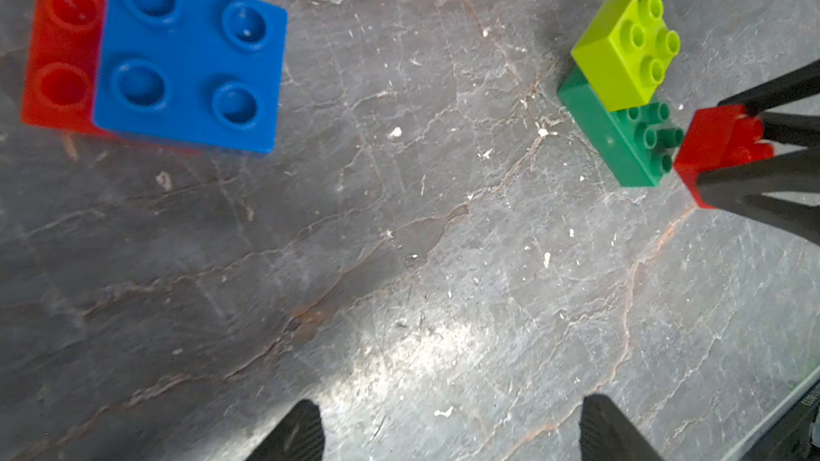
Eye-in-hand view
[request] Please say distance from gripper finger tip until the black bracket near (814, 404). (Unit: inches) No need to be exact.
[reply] ~15 inches
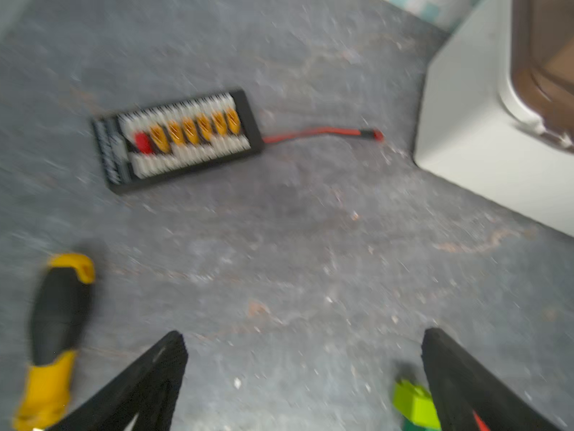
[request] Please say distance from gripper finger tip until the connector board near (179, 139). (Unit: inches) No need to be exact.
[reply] ~8 inches
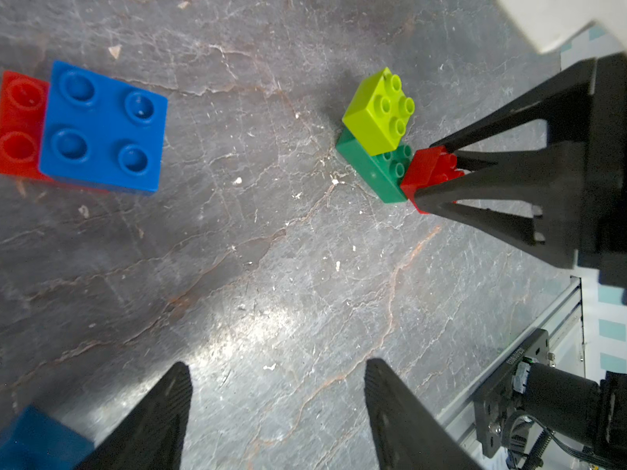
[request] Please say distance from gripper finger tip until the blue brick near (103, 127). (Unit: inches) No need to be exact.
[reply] ~4 inches
